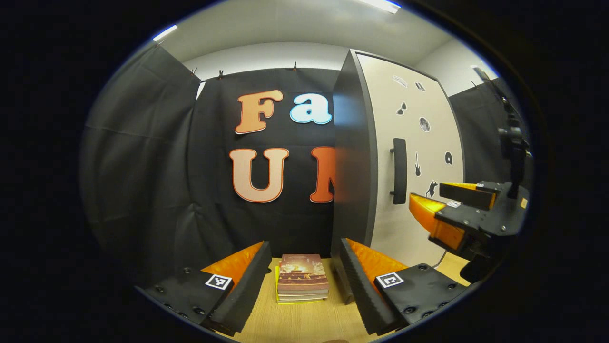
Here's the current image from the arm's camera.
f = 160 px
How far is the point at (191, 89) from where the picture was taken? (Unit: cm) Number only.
62.7

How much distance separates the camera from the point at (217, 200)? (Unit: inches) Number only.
30.0

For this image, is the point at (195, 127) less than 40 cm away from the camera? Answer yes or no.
no

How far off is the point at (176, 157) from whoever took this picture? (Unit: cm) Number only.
59.1

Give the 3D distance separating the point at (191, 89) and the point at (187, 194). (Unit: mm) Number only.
746

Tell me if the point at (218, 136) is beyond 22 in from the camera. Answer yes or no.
yes

